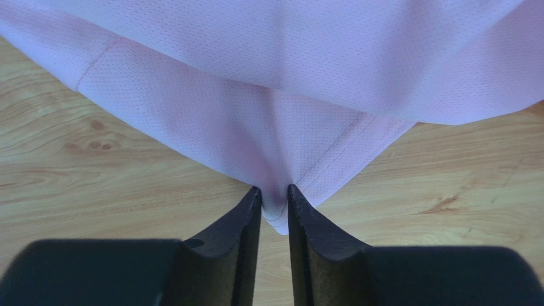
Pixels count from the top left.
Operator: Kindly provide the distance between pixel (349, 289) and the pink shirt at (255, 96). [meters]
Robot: roughly 0.102 meters
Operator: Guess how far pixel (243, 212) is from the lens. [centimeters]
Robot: roughly 10.2 centimeters
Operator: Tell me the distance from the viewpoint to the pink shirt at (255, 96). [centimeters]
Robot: roughly 12.5 centimeters
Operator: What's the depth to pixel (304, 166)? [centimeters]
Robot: roughly 14.3 centimeters
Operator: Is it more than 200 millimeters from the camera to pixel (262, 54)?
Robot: no
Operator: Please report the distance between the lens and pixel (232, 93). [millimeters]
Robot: roughly 124 millimeters
